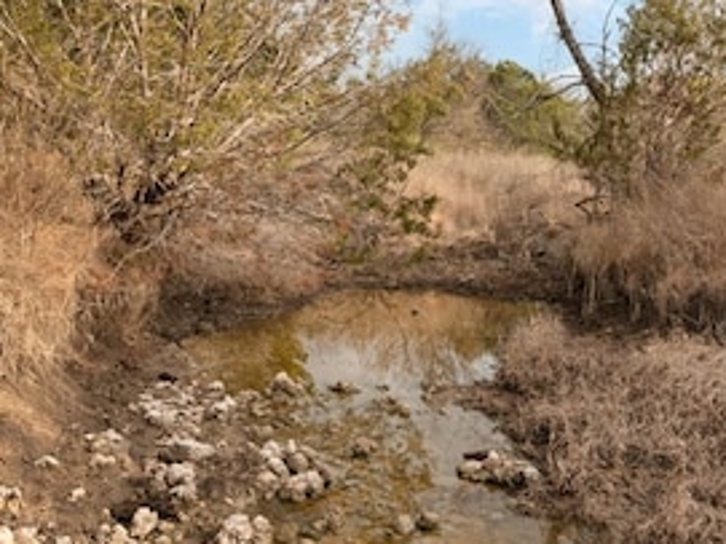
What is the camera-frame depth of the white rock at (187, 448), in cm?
455.1
